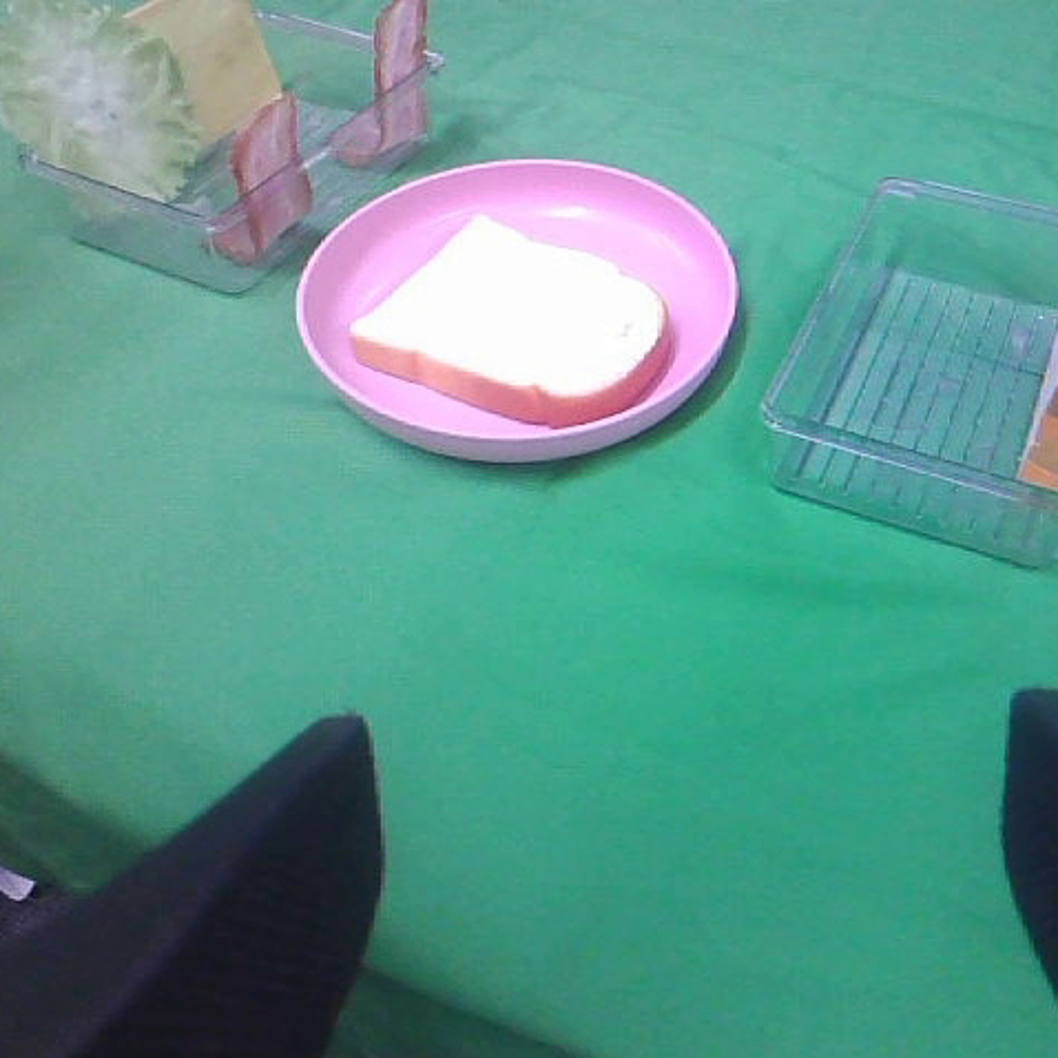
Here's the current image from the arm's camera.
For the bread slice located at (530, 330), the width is 13 cm.
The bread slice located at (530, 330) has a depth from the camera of 50 cm.
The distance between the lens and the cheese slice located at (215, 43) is 59 cm.
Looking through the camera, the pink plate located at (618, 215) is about 59 cm away.
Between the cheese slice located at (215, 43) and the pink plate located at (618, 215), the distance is 23 cm.
